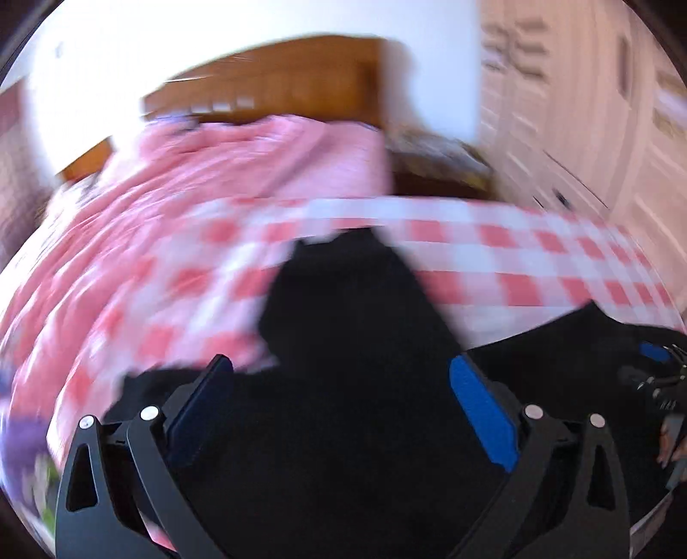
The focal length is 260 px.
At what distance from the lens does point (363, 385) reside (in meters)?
0.215

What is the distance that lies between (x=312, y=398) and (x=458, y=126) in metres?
1.795

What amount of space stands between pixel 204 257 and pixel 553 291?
0.516 meters

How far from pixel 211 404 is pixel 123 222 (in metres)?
0.769

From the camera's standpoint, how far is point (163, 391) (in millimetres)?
204

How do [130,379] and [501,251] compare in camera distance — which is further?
[501,251]

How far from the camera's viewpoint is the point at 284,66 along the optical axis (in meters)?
1.113

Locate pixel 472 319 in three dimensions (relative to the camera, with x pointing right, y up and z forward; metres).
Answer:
(0.143, -0.039, 0.262)

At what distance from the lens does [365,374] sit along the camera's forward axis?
22.2 centimetres

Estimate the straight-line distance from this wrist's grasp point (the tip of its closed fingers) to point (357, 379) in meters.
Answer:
0.103

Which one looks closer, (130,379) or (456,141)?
(130,379)

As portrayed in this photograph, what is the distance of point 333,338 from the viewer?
0.821 ft

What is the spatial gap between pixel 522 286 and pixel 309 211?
13.58 inches

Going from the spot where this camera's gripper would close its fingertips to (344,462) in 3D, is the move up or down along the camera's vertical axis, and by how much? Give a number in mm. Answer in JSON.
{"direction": "down", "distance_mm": 103}

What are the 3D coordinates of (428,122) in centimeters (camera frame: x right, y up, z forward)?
(55.4, 102.8, 140.2)

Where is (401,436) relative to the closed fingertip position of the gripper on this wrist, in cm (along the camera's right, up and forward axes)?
(4.8, -8.7, 5.1)

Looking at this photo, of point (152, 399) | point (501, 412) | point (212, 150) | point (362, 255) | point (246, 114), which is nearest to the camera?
point (501, 412)

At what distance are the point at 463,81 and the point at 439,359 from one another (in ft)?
5.669

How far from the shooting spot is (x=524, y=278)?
0.295 m

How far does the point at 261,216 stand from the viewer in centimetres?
44.4

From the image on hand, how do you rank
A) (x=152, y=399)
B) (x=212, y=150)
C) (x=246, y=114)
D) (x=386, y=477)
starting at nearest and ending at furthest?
(x=386, y=477) → (x=152, y=399) → (x=212, y=150) → (x=246, y=114)

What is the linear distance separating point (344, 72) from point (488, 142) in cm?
92.1

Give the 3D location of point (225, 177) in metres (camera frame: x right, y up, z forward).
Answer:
(-0.350, 0.318, 0.696)

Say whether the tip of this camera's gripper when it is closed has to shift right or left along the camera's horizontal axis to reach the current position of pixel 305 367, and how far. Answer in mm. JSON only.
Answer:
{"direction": "left", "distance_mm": 33}

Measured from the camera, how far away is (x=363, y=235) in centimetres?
35.9

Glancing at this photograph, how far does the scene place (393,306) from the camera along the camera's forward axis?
0.270 meters
